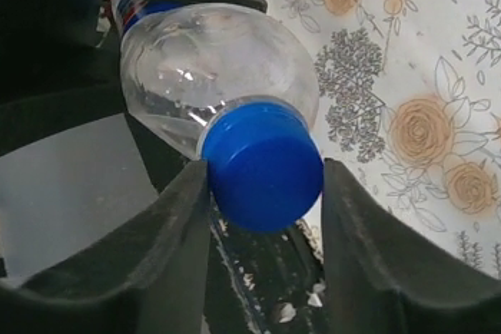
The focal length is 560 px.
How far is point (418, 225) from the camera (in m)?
0.321
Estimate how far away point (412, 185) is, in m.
0.325
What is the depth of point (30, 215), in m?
0.716
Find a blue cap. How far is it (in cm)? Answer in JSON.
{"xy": [264, 162], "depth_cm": 14.0}
